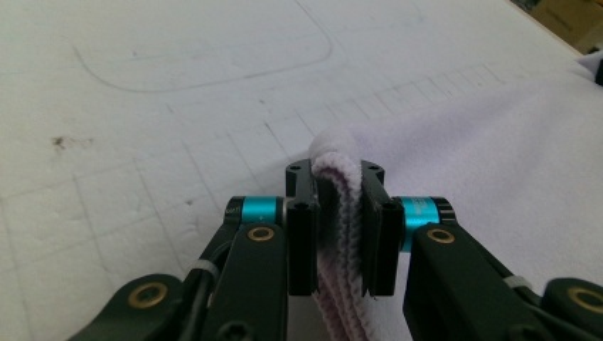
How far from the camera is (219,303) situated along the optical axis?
2.00 inches

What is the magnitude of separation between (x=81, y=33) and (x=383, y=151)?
158mm

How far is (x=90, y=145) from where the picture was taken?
11.6 cm

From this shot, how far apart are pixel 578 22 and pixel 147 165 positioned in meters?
2.87

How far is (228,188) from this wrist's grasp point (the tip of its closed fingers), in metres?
0.04

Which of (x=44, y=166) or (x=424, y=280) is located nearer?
(x=424, y=280)

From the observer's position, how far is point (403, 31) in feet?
0.82

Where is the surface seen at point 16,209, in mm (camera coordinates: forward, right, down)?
(97, -90, 12)

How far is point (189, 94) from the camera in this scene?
0.14m

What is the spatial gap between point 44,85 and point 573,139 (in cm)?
32.8

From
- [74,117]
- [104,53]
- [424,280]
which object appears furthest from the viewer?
[104,53]

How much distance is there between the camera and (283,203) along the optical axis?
0.274 feet

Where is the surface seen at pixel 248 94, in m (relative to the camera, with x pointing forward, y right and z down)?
(0.157, -0.027, -0.039)

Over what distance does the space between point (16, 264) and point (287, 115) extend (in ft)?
0.38

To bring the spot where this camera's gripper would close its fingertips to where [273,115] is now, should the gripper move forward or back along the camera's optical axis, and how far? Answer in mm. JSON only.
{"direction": "forward", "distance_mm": 40}

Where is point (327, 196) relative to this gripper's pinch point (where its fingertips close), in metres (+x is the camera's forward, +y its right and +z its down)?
(-0.016, -0.001, 0.001)

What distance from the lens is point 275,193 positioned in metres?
0.13

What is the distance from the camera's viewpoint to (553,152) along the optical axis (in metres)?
0.21

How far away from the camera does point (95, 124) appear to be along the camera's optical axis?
122 millimetres

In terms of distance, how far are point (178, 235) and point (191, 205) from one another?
0.01 m

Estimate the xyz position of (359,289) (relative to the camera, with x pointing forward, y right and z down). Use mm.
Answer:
(87, 16, 34)

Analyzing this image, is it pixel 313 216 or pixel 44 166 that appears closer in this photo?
pixel 313 216

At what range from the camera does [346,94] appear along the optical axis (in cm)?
18.2

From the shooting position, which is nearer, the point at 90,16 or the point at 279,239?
the point at 279,239

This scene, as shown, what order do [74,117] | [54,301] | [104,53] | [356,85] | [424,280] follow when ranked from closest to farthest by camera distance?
1. [424,280]
2. [54,301]
3. [74,117]
4. [104,53]
5. [356,85]

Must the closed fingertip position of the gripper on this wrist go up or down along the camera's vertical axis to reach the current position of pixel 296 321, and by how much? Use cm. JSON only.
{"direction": "down", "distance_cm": 4.0}

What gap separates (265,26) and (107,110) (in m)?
0.11
